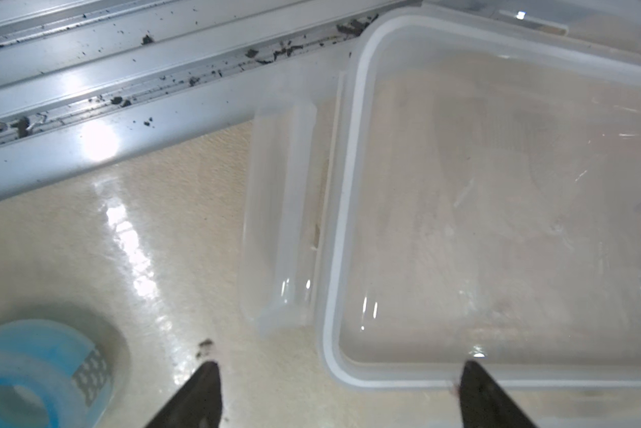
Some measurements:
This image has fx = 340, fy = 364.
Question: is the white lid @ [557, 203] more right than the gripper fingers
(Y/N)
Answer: Y

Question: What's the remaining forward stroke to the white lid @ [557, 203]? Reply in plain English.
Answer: The approach-axis offset between the TCP and the white lid @ [557, 203] is 6.6 centimetres.

